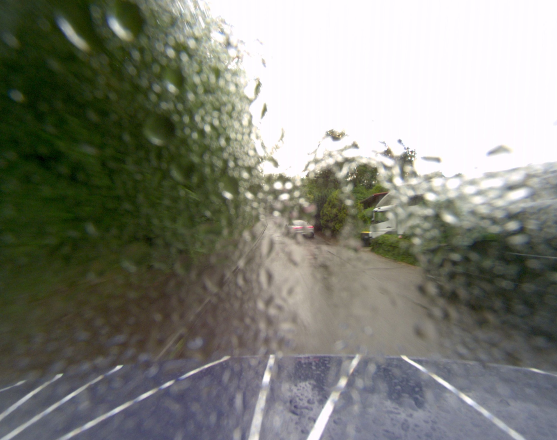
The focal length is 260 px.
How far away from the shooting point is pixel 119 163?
473 centimetres

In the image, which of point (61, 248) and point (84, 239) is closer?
point (61, 248)

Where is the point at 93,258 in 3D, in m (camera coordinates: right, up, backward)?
(-3.31, -0.69, -4.47)

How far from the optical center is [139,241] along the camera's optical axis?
5.30 m

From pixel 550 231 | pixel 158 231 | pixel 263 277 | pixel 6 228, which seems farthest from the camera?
pixel 263 277

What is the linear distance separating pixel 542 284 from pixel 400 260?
7377 millimetres

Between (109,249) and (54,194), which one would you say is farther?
(109,249)

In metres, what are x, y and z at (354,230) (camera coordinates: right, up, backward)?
(5.56, -0.78, -18.91)

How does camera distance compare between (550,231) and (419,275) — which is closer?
(550,231)

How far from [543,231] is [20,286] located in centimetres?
675

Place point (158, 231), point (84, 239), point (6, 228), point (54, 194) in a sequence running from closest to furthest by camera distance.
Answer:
point (6, 228) < point (54, 194) < point (84, 239) < point (158, 231)

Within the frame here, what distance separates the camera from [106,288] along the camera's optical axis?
4835mm

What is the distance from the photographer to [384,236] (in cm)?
1410

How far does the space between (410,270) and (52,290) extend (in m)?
9.98

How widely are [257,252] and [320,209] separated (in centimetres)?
1043

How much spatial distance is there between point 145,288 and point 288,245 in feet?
46.2

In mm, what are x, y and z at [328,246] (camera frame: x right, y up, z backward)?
(3755, -2010, -19218)

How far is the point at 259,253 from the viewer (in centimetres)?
1323

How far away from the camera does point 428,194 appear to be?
41.0ft

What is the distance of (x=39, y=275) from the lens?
3.47 meters

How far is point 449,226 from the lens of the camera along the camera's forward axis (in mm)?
9113

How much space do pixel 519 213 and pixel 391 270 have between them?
17.9 ft

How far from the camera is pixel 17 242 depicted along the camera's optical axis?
2.76m
